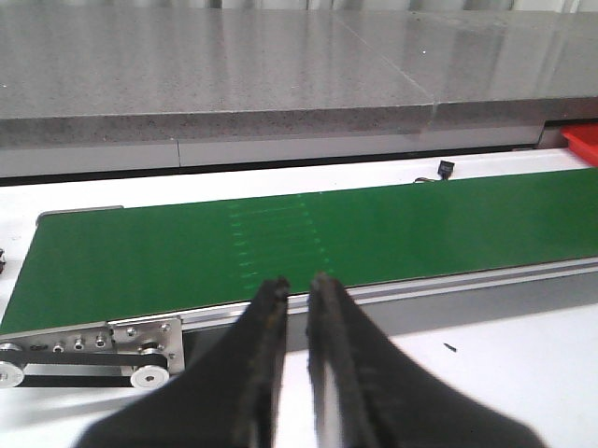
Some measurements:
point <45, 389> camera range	372 millimeters
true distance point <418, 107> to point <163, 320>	478 millimeters
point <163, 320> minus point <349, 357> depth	276 millimeters
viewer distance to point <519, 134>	762 millimeters
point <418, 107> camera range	669 millimeters
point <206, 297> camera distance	372 millimeters
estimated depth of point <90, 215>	452 millimeters
